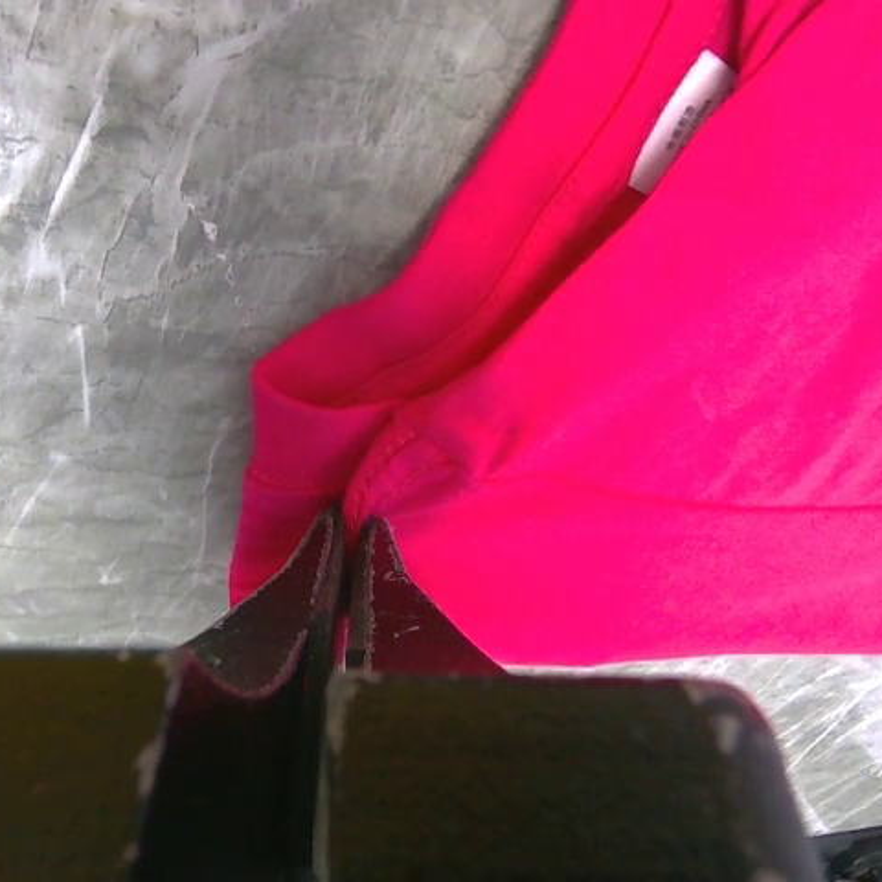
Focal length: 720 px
**Question:** If the hand sits mid-frame, which side of it, right or left, has less room to spare because of the pink cloth at (666, 423)?
**Answer:** right

**Question:** If the camera rolled a full turn around its lens axis, which side of the image would the white label at (710, 81) be on, left or right?
**Answer:** right

